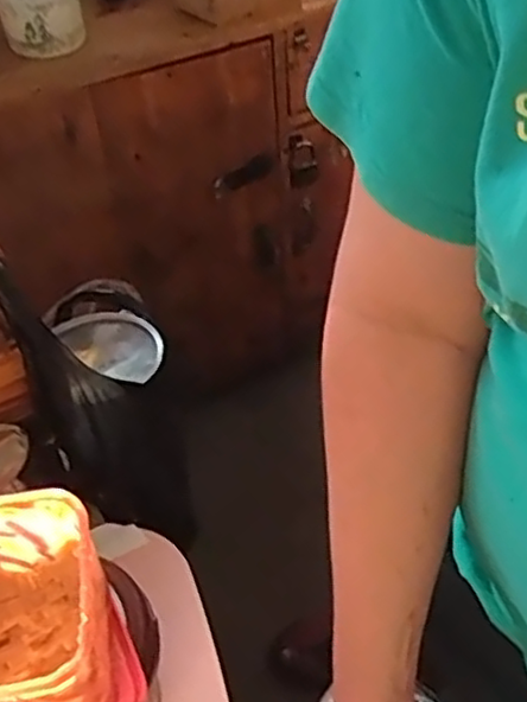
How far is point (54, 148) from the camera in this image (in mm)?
1147

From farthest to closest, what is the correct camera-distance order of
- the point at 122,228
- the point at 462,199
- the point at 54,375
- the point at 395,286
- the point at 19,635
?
the point at 122,228 → the point at 54,375 → the point at 19,635 → the point at 395,286 → the point at 462,199

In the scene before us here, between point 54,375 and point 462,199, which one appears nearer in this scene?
point 462,199

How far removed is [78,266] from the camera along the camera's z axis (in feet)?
3.99

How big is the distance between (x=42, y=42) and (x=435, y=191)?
0.87 m

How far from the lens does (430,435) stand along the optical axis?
0.42 metres

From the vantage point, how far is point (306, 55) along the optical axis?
3.928ft

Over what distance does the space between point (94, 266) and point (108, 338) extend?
504mm

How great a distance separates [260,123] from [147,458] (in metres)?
0.69

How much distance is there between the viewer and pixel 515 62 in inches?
9.46

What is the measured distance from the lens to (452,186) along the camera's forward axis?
12.62 inches

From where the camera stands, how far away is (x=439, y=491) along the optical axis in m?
0.43

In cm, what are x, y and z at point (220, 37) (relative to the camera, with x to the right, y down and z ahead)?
(-5.9, -43.8, 110.6)

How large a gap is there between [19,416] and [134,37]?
2.229 ft

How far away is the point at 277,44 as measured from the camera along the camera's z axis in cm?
115.6

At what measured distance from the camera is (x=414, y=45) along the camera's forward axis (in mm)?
295

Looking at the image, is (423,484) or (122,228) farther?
(122,228)

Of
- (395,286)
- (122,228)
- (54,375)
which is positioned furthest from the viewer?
(122,228)

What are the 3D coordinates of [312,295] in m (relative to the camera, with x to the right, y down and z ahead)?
(0.105, -0.115, 1.627)

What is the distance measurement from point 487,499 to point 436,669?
201 millimetres

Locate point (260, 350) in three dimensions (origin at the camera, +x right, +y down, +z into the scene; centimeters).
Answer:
(-0.4, 0.0, 160.4)

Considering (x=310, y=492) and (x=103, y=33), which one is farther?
(x=310, y=492)

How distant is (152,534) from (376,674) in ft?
0.88
